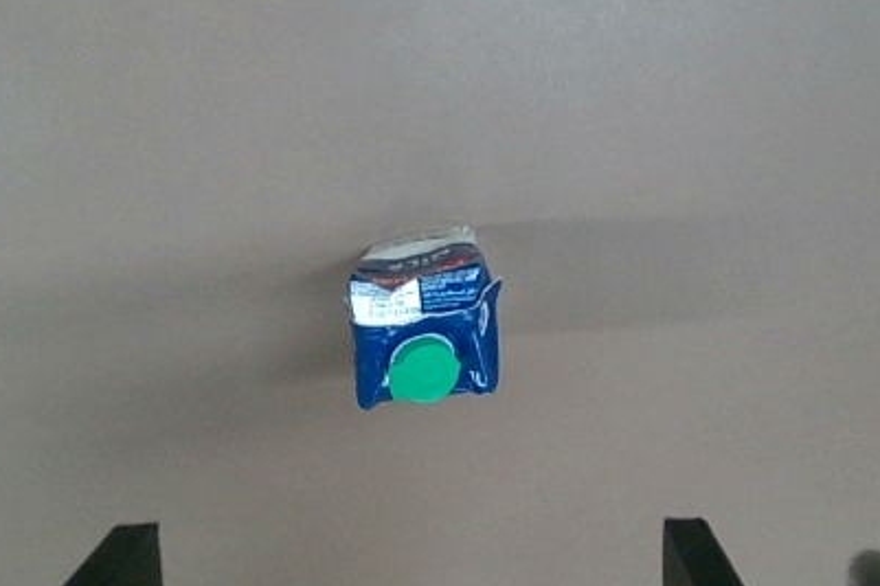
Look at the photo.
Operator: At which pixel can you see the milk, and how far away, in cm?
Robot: (422, 336), 40.7 cm
